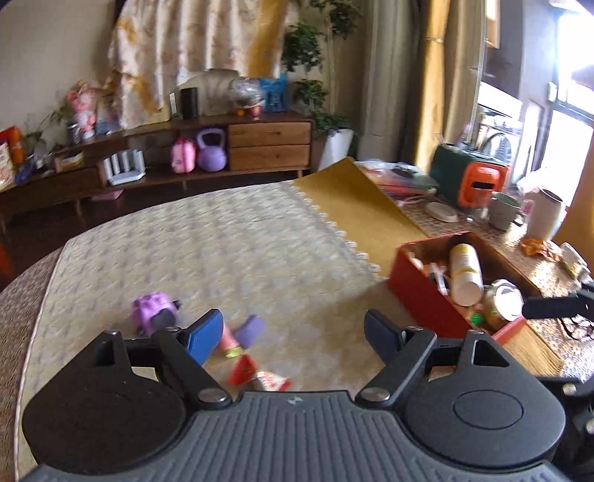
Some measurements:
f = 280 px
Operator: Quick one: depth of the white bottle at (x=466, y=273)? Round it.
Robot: 33 centimeters
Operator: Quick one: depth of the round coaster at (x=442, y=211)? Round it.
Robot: 59 centimeters
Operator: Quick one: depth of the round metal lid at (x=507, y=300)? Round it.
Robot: 29 centimeters
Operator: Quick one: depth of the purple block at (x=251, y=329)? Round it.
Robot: 30 centimeters
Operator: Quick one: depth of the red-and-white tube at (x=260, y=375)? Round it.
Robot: 25 centimeters
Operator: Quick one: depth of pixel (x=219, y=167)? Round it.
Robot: 160 centimeters
